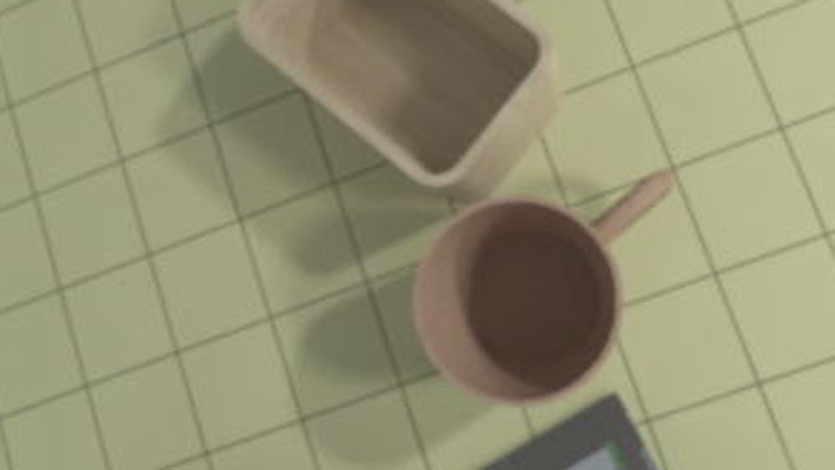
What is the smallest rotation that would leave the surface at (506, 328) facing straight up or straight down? Approx. 0°
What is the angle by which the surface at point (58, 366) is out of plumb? Approx. 90°
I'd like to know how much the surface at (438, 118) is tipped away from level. Approx. 0°
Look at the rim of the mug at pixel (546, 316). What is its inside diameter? Approx. 0.08 m
